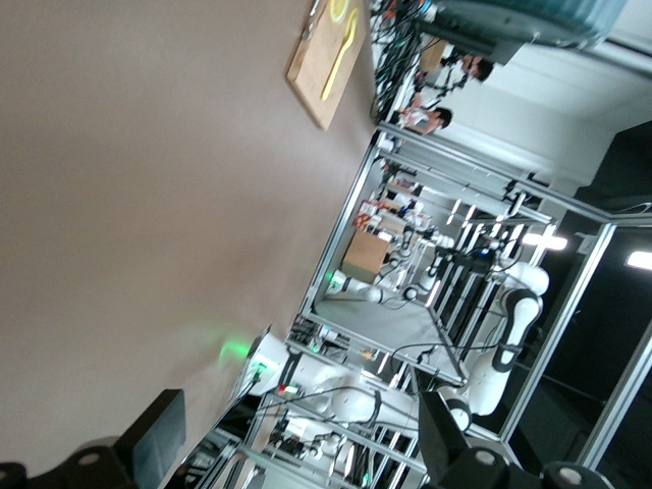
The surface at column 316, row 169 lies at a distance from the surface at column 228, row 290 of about forty-five centimetres.
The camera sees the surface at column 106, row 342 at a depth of forty-three centimetres.
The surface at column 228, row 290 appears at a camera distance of seventy-nine centimetres.
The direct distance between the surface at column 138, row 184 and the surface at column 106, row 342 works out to nineteen centimetres.
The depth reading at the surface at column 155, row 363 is fifty-nine centimetres.
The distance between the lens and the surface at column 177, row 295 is fifty-six centimetres.
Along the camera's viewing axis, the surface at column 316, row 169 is one hundred eight centimetres out.
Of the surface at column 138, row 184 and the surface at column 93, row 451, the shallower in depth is the surface at column 93, row 451.
